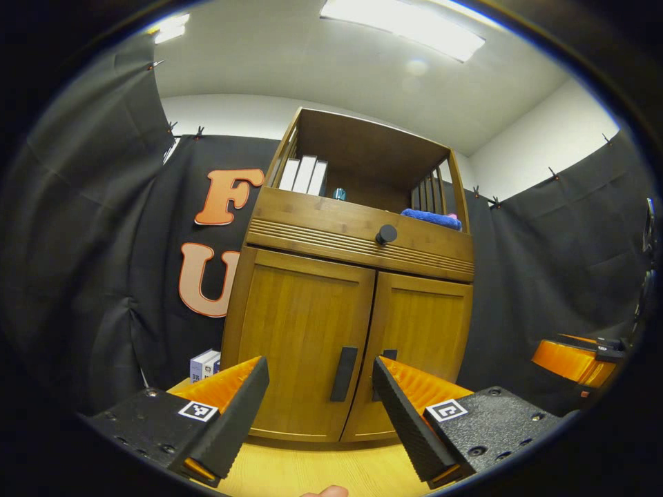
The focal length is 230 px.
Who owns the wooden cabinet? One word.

Unknown

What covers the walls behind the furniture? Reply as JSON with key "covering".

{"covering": "black fabric"}

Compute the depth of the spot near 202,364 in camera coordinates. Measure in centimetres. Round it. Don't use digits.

forty-four centimetres

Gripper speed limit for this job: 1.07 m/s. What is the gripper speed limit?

1.07 m/s

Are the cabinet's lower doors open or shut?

The cabinet's lower doors are shut.

